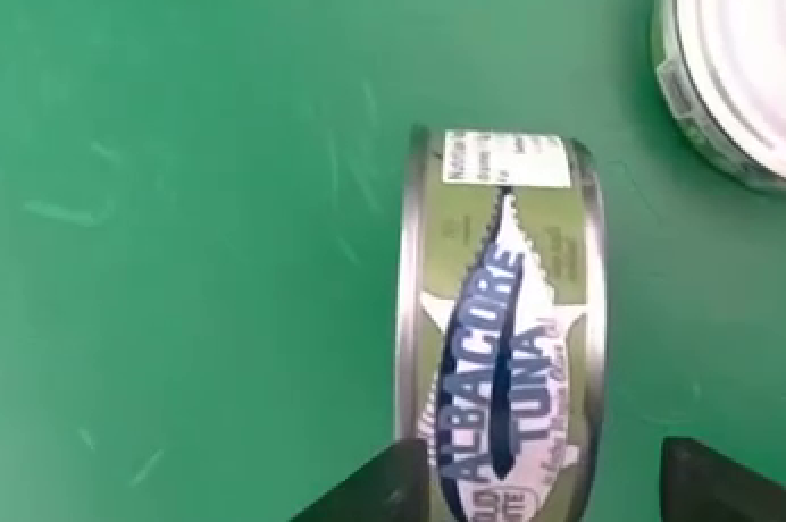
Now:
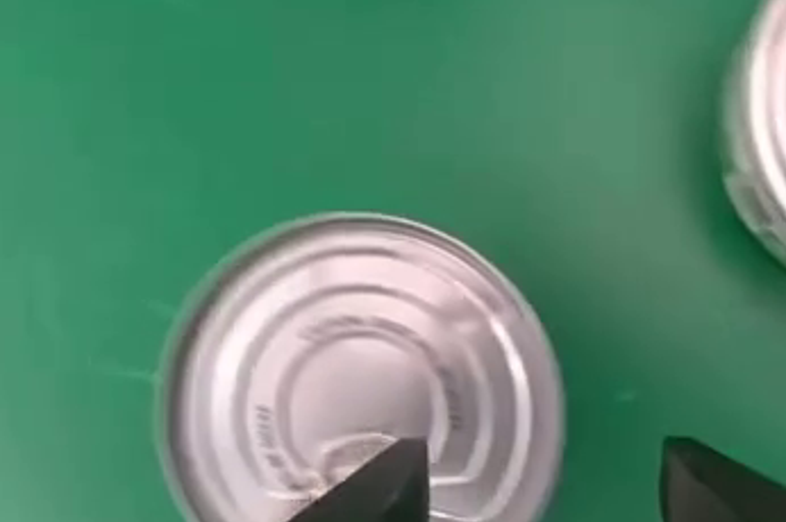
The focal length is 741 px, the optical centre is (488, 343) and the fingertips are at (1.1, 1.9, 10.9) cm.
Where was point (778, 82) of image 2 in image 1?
out of view
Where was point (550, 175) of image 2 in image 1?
[490, 51]
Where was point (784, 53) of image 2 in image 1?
out of view
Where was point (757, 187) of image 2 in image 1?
[683, 79]
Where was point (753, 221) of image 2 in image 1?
[676, 108]
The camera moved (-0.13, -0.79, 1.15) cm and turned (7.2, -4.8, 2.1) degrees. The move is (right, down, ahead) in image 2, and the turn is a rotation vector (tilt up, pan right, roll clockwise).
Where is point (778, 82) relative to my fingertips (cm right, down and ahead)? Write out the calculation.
In image 1: out of view, so can't triangulate
Estimated depth ≈ 14.9 cm
Right of the camera = (x − centre x) × depth / focal length = (778 − 488) × 14.9 / 741 = 5.8 cm
Down from the camera = (y − centre y) × depth / focal length = (82 − 343) × 14.9 / 741 = -5.2 cm
From the fingertips = (right, down, depth) − fingertips = (5.8, -5.2, 14.9) − (1.1, 1.9, 10.9) = (4.7, -7.1, 4.0) cm
Is that point where the fingertips would close? no
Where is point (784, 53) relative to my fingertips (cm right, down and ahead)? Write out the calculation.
In image 1: out of view, so can't triangulate
Estimated depth ≈ 14.8 cm
Right of the camera = (x − centre x) × depth / focal length = (784 − 488) × 14.8 / 741 = 5.9 cm
Down from the camera = (y − centre y) × depth / focal length = (53 − 343) × 14.8 / 741 = -5.8 cm
From the fingertips = (right, down, depth) − fingertips = (5.9, -5.8, 14.8) − (1.1, 1.9, 10.9) = (4.8, -7.7, 3.9) cm
Is that point where the fingertips would close? no
